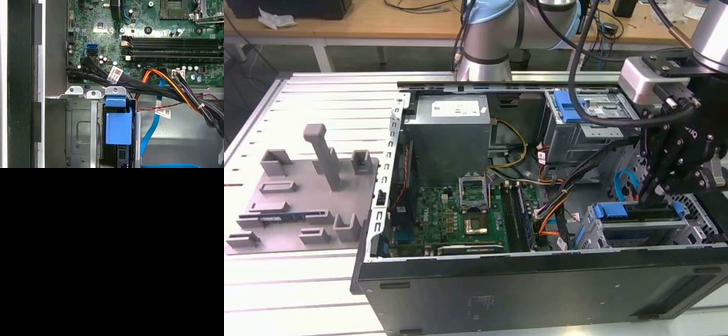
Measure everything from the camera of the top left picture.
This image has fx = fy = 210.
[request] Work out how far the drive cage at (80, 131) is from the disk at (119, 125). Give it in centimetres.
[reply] Roughly 16.9 cm in a straight line.
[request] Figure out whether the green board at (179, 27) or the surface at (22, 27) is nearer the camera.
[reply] The surface at (22, 27) sits closer.
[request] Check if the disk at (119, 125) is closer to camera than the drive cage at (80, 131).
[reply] Yep.
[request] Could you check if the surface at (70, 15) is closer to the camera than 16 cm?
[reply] Nope.
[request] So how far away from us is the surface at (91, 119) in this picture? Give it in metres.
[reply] Somewhere near 0.174 m.
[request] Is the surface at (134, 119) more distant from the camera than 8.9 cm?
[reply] Yep.
